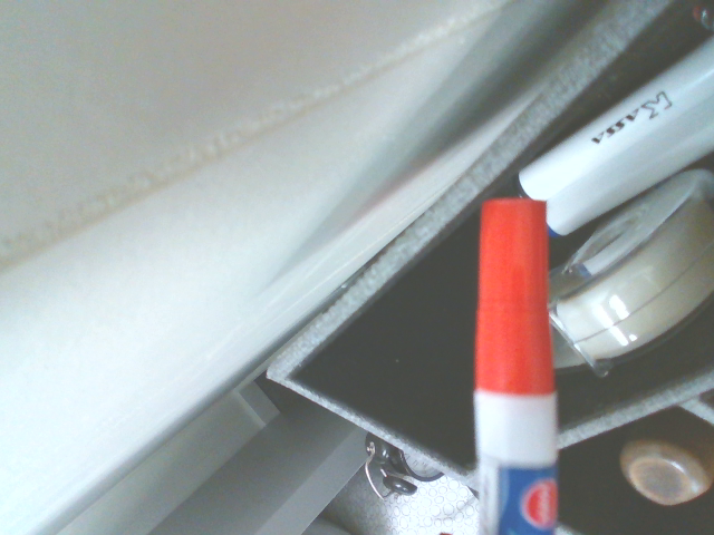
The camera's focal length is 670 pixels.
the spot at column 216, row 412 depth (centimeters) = 204.2
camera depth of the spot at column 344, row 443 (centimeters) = 90.6
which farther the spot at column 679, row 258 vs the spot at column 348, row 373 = spot at column 348, row 373
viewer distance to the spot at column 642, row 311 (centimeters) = 18.7
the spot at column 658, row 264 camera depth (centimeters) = 18.6
